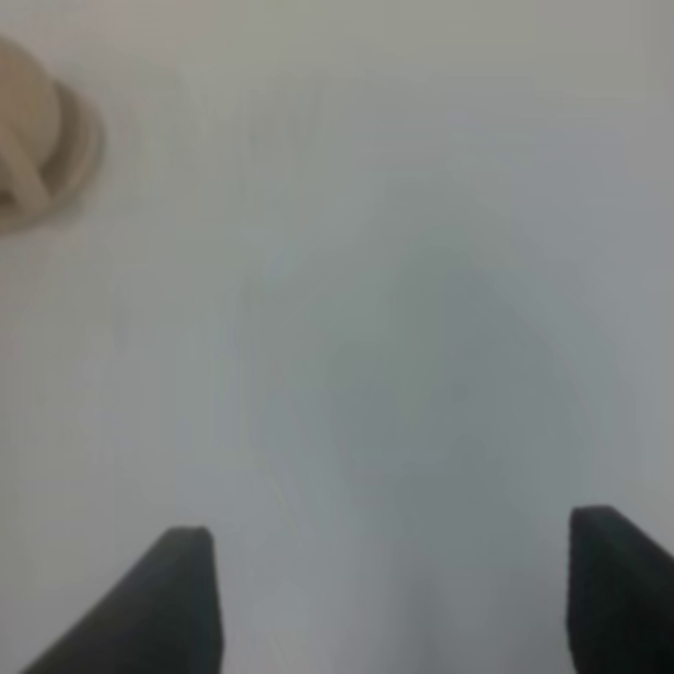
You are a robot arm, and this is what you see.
the handle at (28, 190) left/right of gripper - Left
